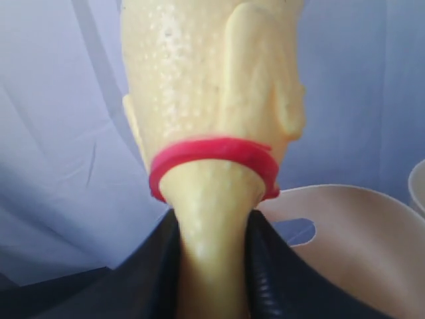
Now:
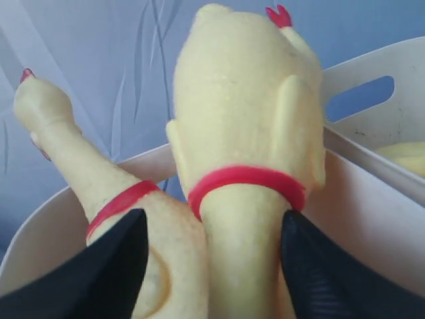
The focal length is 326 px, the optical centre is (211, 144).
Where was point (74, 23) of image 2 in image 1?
hidden
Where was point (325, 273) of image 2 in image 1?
on the gripper
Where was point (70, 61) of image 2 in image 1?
hidden
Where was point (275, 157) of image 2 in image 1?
moved
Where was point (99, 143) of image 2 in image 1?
hidden
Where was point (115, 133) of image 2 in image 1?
hidden
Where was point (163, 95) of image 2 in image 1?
hidden
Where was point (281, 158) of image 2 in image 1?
moved
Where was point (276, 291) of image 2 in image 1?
moved
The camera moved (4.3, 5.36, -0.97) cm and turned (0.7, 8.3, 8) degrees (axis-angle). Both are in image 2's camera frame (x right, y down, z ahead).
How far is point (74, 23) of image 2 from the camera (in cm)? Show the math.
Same point in image 1: hidden, so can't triangulate
Depth by eye ≈ 34.4 cm
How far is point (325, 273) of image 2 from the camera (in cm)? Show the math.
Same point in image 1: it moves with the camera, so can't triangulate
Depth by eye ≈ 7.9 cm
